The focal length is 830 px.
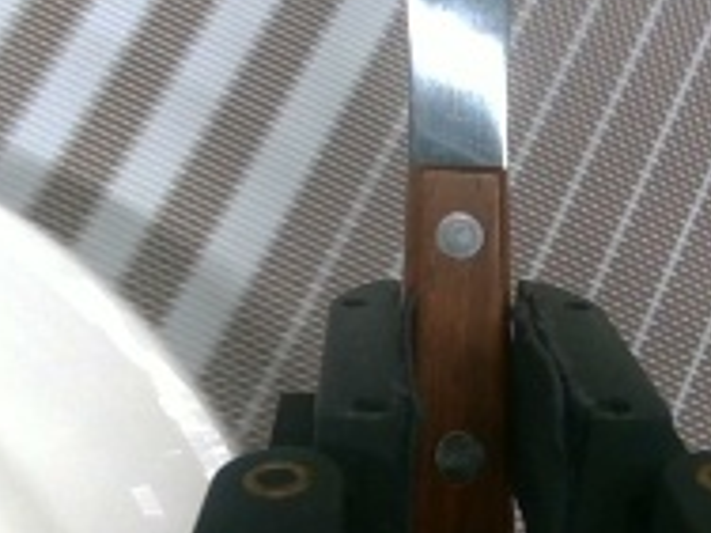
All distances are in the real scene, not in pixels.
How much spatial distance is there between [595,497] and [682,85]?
13.3 cm

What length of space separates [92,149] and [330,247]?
0.169ft

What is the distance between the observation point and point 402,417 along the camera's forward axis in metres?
0.072

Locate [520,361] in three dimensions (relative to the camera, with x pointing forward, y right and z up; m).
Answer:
(0.088, 0.018, -0.010)

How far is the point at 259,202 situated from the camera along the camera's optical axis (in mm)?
169

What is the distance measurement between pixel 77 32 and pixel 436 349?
0.121 metres

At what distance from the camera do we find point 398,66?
0.177 meters

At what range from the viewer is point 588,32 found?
0.181 metres

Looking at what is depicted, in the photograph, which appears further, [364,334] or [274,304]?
[274,304]

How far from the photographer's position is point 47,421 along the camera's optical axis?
0.127 metres

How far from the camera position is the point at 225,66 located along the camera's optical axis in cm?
17.5

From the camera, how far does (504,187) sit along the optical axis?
94 mm

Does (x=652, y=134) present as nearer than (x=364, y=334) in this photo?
No

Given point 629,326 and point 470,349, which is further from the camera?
point 629,326

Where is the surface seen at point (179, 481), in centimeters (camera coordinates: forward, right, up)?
(12.2, -2.6, -3.2)

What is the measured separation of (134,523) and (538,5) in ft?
0.439

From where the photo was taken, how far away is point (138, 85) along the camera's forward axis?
173 mm

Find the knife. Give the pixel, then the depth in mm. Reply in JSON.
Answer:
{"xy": [455, 240], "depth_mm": 92}
